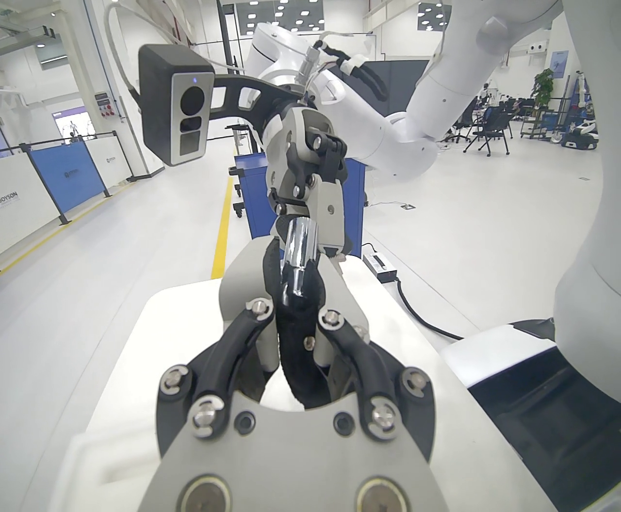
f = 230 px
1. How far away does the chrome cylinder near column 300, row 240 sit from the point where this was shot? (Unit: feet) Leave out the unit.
0.4
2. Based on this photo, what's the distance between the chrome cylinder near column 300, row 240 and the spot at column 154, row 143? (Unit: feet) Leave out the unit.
0.4
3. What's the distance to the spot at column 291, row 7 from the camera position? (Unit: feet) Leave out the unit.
16.8
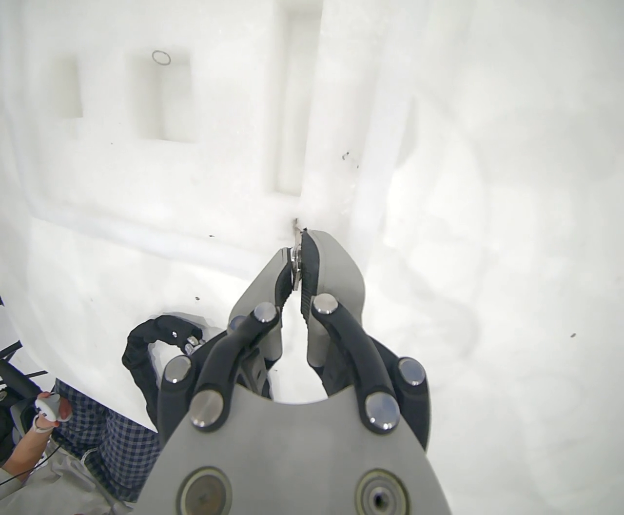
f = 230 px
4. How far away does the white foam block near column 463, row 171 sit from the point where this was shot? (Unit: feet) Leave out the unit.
0.5
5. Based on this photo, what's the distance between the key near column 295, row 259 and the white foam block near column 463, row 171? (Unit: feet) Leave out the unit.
0.4
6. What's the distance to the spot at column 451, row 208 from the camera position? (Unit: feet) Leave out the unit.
0.5
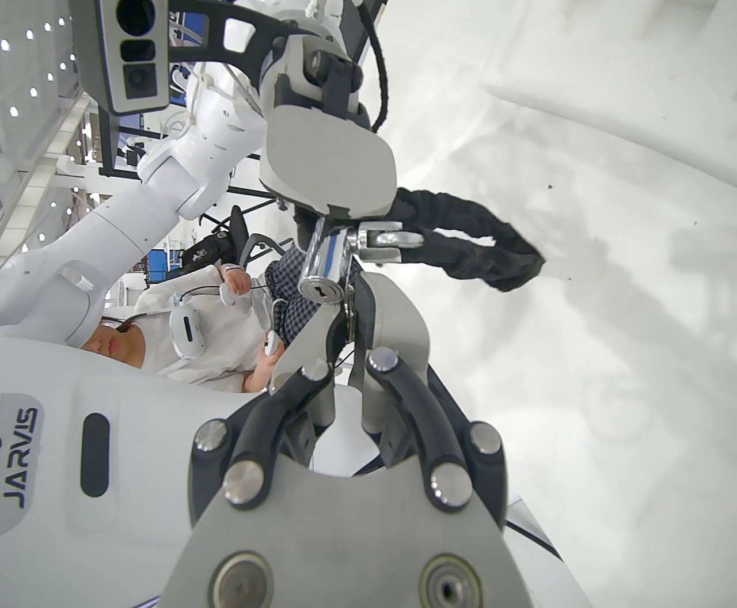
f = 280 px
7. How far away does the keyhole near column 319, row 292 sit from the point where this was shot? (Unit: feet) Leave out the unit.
0.4
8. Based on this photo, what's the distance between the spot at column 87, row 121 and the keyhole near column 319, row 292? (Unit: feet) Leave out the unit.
22.2
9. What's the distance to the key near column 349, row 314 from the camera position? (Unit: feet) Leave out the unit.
0.4
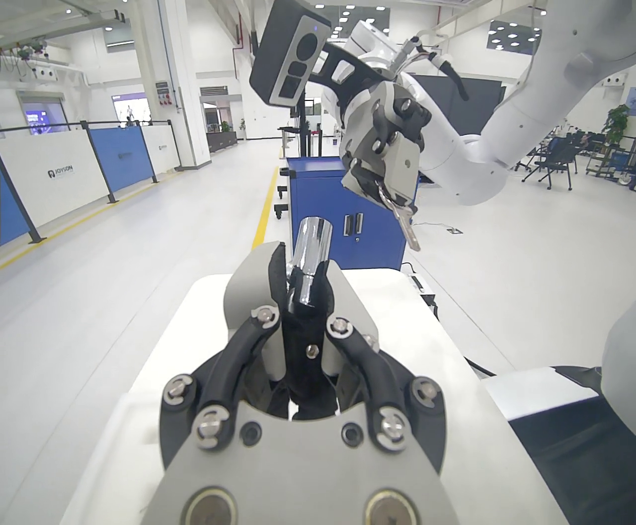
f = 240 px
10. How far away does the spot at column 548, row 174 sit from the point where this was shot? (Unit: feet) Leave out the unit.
13.0
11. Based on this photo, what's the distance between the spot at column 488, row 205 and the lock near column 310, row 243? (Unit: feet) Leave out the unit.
13.2
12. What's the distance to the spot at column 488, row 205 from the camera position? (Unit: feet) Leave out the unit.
10.3
